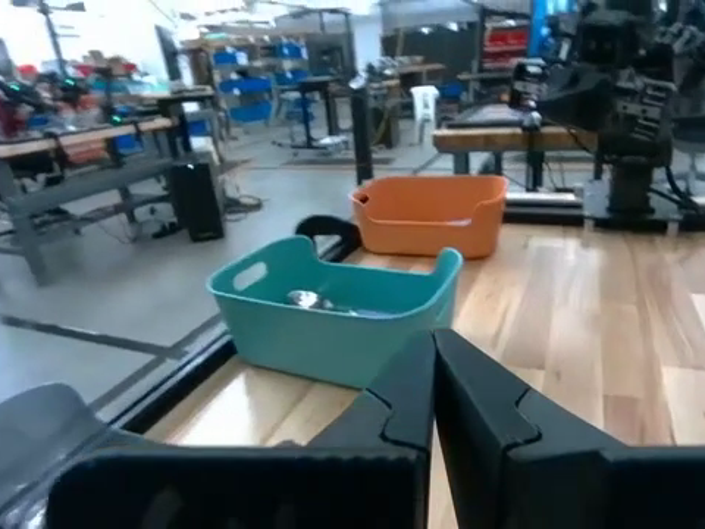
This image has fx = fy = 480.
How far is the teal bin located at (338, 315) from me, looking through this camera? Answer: 34.2 centimetres
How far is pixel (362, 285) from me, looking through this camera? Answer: 48.9 centimetres
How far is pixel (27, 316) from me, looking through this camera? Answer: 270.0 centimetres
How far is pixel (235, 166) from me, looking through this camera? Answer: 542.8 centimetres
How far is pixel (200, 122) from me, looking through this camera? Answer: 526.9 centimetres
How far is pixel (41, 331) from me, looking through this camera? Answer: 251.5 centimetres
